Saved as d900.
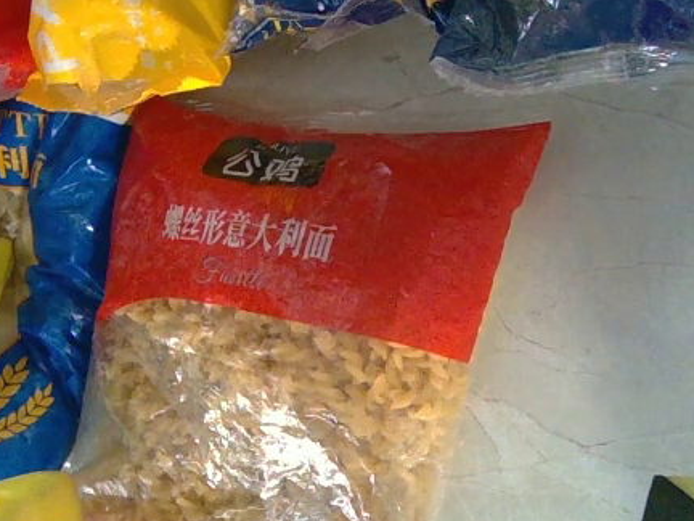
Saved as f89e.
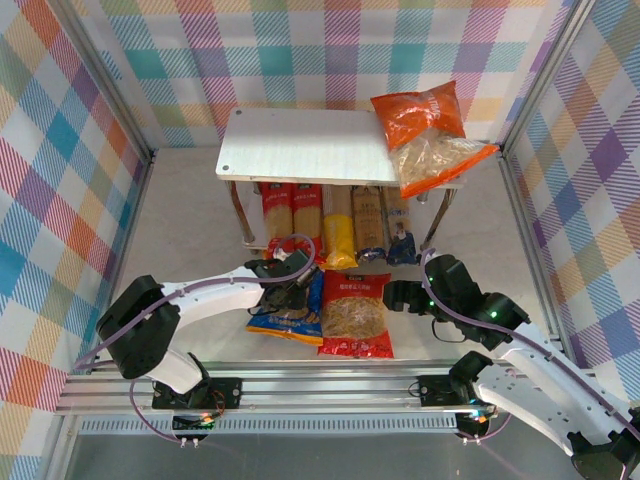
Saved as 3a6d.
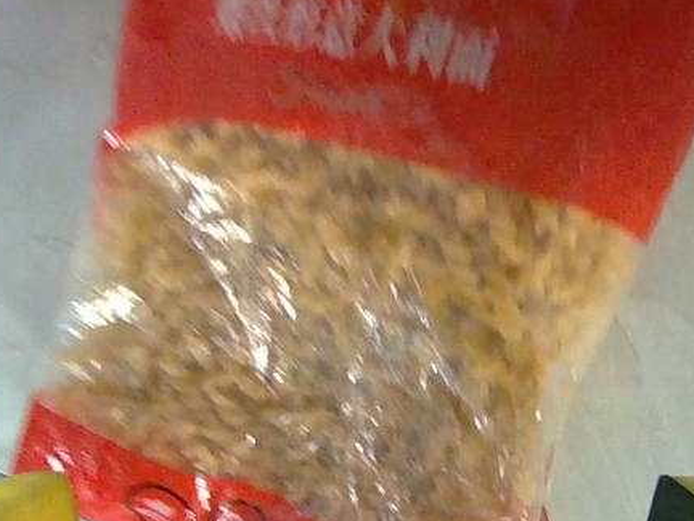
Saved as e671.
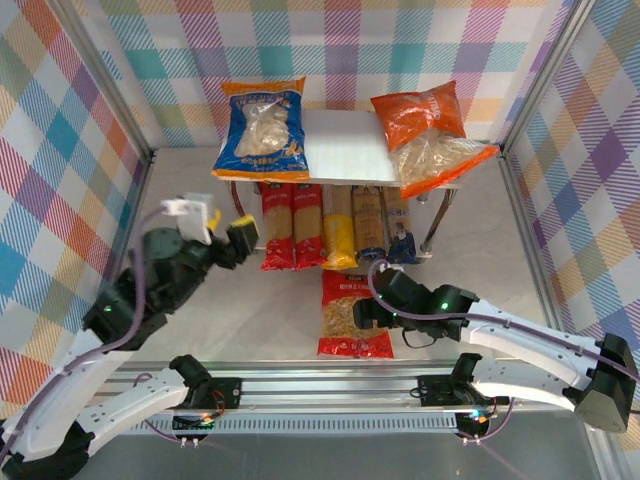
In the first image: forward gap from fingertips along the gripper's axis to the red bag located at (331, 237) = 13cm
